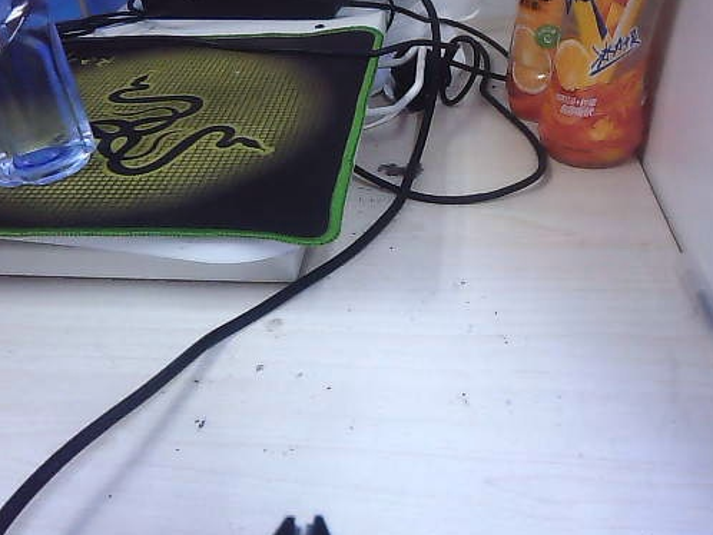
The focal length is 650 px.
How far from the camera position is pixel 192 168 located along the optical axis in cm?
32.0

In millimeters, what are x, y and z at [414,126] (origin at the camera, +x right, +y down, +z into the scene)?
(43, -105, 485)

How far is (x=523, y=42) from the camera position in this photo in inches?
18.00

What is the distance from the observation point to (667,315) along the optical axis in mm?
314

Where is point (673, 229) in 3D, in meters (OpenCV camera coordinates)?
(0.179, -0.021, 0.366)

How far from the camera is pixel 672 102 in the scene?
1.231ft

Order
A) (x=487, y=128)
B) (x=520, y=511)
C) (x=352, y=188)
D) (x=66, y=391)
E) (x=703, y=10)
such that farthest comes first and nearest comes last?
1. (x=487, y=128)
2. (x=352, y=188)
3. (x=703, y=10)
4. (x=66, y=391)
5. (x=520, y=511)

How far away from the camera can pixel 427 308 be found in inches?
12.89

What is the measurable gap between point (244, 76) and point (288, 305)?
15.9 cm

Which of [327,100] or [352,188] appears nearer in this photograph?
[327,100]

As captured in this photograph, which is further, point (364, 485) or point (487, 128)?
point (487, 128)

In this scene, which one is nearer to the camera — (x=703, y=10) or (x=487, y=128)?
(x=703, y=10)

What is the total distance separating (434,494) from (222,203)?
153 mm

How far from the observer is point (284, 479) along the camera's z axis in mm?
254

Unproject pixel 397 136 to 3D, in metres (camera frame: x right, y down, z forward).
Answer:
(0.030, -0.096, 0.476)

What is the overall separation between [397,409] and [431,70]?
29.6cm

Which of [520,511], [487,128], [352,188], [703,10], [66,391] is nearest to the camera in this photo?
[520,511]

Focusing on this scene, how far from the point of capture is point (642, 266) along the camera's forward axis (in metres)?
0.344

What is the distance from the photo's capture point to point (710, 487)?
9.53 inches

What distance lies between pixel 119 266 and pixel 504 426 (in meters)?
0.202

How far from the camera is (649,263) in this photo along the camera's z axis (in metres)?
0.346

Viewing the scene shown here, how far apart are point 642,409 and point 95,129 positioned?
309mm

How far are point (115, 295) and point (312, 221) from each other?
133mm
